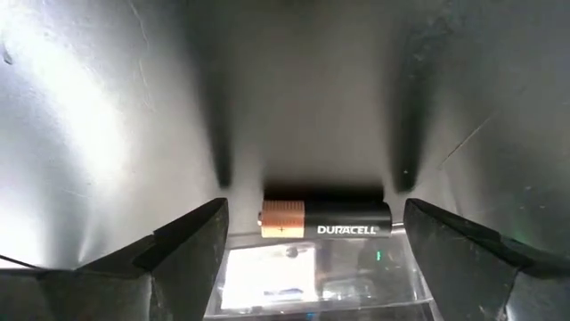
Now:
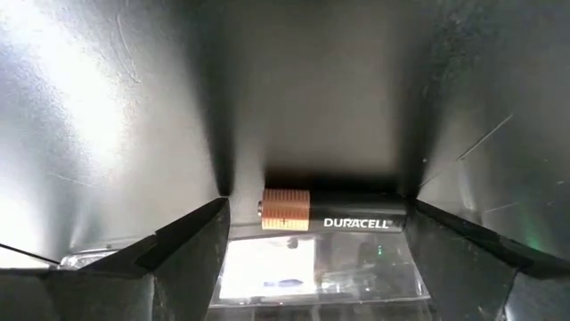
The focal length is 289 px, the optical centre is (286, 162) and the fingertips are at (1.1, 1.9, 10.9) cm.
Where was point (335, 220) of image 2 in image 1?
[327, 227]
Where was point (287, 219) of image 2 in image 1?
[284, 228]
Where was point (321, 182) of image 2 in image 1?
[315, 195]
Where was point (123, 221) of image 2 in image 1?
[128, 232]
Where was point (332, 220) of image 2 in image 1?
[325, 228]
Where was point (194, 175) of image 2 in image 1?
[196, 182]
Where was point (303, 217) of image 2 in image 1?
[298, 225]
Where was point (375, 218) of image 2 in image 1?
[364, 225]
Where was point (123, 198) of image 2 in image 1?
[128, 209]
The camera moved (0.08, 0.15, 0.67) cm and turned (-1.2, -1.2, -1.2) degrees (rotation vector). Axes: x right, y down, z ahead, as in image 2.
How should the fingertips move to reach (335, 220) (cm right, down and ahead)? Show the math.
In image 1: (327, 227)
Lens distortion: small
Corrected for the turn = (327, 227) rotated by (1.2, 1.2, 1.2) degrees = (332, 222)
Disparity in x = 332 - 335 = -3 px, too small to triangulate
Depth by eye ≈ 10.0 cm
Right of the camera = (x - centre x) × depth / focal length = (335 - 286) × 10.0 / 289 = 1.7 cm
Down from the camera = (y - centre y) × depth / focal length = (220 - 162) × 10.0 / 289 = 2.0 cm
From the fingertips = (right, down, depth) - fingertips = (1.7, 2.0, 10.0) - (1.1, 1.9, 10.9) = (0.6, 0.1, -0.9) cm
Between the fingers? yes
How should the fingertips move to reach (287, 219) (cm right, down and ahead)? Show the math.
In image 1: (284, 228)
Lens distortion: small
Corrected for the turn = (284, 228) rotated by (1.2, 1.2, 1.2) degrees = (289, 222)
Disparity in y = 222 - 219 = 3 px, too small to triangulate
Depth by eye ≈ 9.9 cm
Right of the camera = (x - centre x) × depth / focal length = (287 - 286) × 9.9 / 289 = 0.0 cm
Down from the camera = (y - centre y) × depth / focal length = (219 - 162) × 9.9 / 289 = 2.0 cm
From the fingertips = (right, down, depth) - fingertips = (0.0, 2.0, 9.9) - (1.1, 1.9, 10.9) = (-1.1, 0.1, -1.0) cm
Between the fingers? yes
